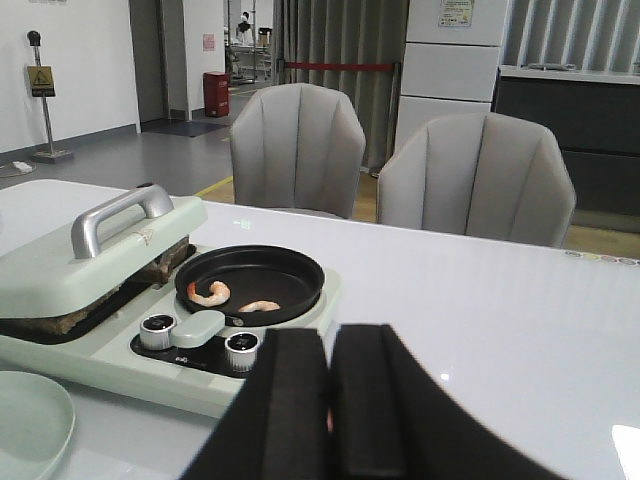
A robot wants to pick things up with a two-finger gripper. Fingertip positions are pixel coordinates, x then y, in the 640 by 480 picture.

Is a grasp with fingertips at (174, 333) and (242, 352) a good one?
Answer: Yes

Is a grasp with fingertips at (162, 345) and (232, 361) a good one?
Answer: Yes

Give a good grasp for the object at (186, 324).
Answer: [[160, 366], [233, 334]]

